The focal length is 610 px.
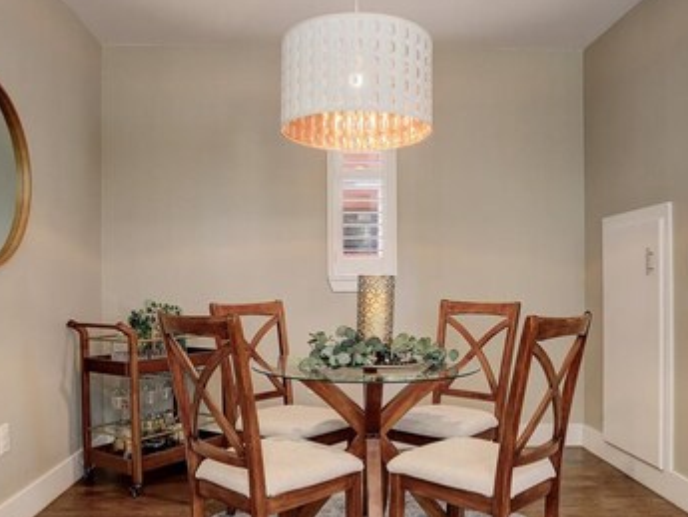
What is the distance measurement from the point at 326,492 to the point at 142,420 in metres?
1.65

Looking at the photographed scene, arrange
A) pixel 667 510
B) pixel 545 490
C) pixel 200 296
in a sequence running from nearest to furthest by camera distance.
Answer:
1. pixel 545 490
2. pixel 667 510
3. pixel 200 296

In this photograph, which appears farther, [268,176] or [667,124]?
[268,176]

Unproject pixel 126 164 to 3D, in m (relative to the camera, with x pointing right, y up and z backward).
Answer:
(-1.31, 0.56, -3.73)

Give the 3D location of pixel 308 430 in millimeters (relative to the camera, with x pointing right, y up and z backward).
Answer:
(-142, -690, -2404)

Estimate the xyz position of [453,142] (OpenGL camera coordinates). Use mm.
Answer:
(685, 713, -3792)

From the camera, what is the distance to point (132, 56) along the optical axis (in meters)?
3.76

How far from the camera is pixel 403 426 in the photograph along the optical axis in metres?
2.49

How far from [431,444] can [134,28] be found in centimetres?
281

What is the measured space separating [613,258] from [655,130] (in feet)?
2.36

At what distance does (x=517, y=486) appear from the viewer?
1.82 metres

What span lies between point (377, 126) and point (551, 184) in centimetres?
181

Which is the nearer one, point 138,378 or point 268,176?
point 138,378

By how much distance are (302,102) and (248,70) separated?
1.84 m

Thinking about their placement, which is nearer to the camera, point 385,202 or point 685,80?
point 685,80

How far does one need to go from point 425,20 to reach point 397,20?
1.44 m

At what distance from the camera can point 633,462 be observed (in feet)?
10.2

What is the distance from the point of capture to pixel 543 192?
3.79 m

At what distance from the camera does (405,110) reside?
2070 mm

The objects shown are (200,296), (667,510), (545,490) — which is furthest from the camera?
(200,296)

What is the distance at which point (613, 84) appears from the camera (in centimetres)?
344

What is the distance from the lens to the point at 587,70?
12.4ft

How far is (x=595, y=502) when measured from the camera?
2.78m
